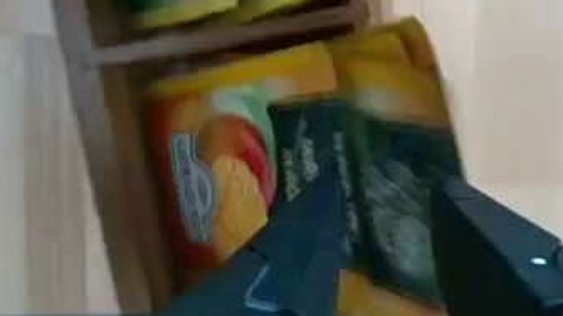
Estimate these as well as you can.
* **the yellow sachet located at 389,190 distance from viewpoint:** 11.1cm
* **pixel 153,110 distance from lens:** 14.2cm
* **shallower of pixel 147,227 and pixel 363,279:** pixel 363,279
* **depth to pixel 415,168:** 10.7cm
